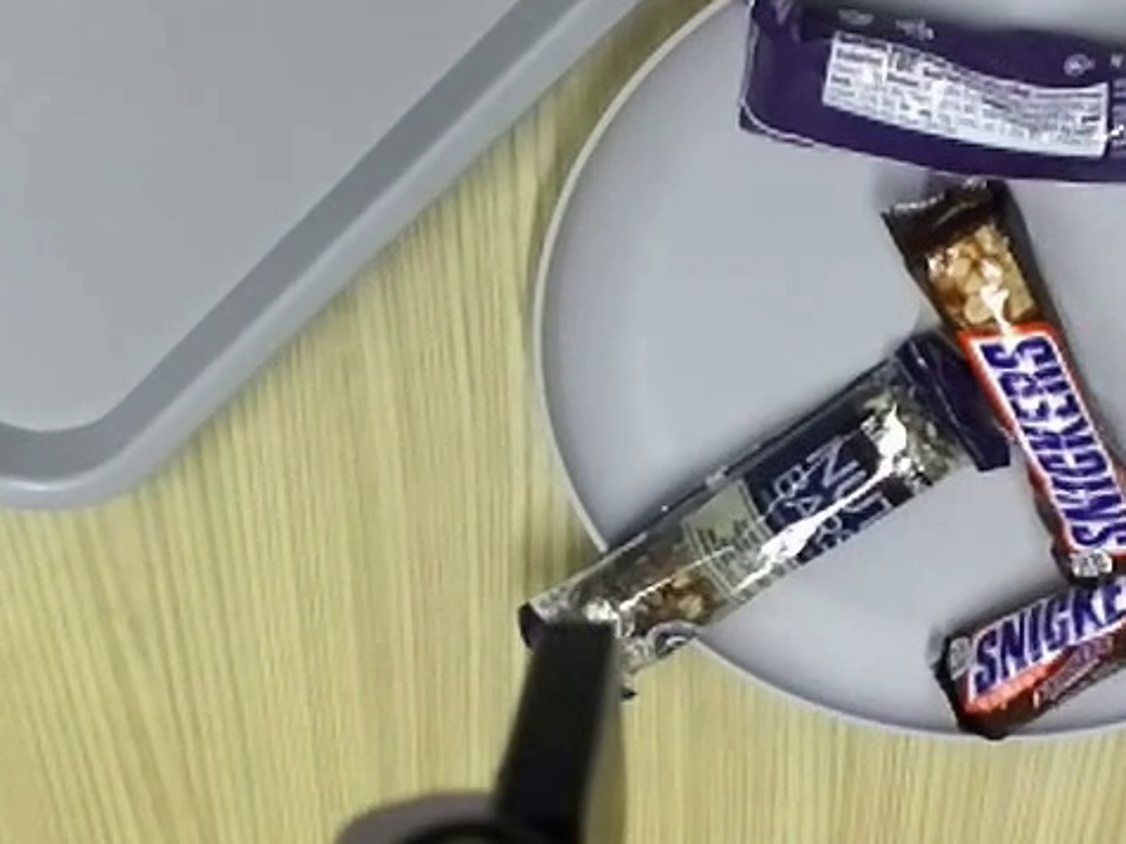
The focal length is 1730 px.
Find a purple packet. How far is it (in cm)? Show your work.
Position in the image: (985, 105)
Opposite edges: (1031, 181), (1051, 36)
Size in the image = √((1051 - 1031)² + (181 - 36)²) = 146 px
True size ≈ 3.6 cm
Distance from the camera = focal length · true size / size in the image = 1730 · 3.6 / 146 = 42.7 cm
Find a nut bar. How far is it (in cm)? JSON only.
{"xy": [963, 239], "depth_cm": 44.8}
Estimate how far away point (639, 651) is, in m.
0.516
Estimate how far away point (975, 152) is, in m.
0.432
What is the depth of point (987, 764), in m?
0.581
